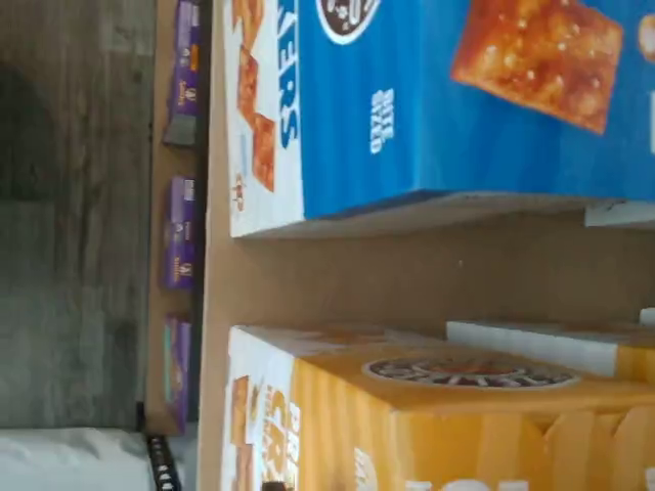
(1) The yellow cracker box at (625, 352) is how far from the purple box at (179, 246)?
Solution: 23.8 in
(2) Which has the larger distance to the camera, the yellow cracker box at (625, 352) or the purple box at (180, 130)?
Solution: the purple box
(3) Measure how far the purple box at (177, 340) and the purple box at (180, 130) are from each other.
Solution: 11.3 in
